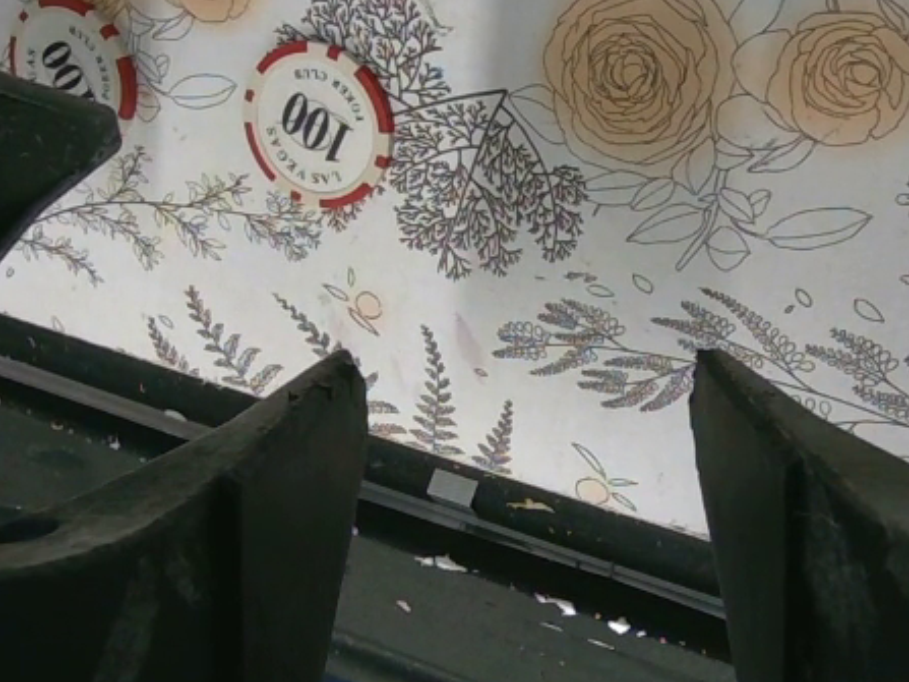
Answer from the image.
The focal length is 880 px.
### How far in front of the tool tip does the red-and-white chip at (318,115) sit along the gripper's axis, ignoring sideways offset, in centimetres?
8.0cm

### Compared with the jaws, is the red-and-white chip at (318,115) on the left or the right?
left

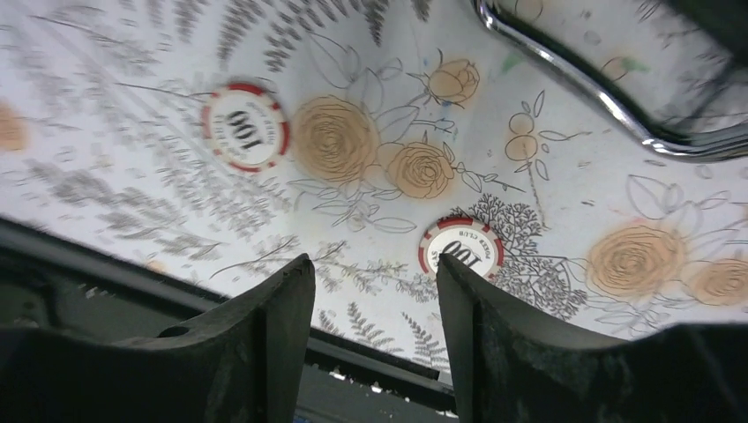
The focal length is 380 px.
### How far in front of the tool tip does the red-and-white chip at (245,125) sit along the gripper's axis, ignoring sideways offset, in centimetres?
5.9cm

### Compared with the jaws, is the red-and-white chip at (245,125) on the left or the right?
left

